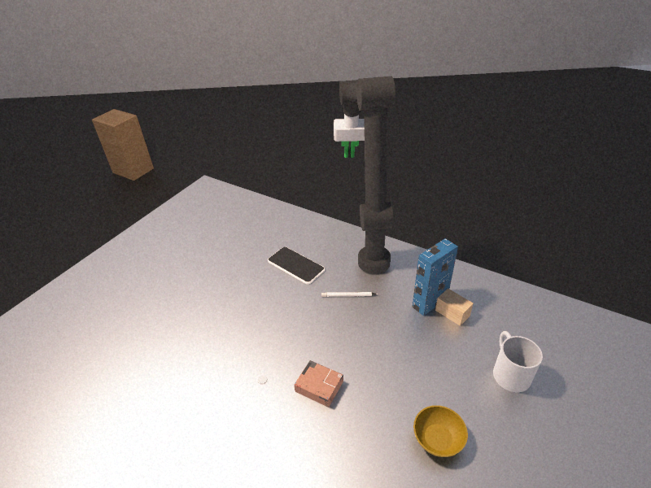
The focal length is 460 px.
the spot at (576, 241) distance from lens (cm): 244.0
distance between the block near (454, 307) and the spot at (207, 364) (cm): 59.4
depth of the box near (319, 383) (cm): 96.6
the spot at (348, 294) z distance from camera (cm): 118.4
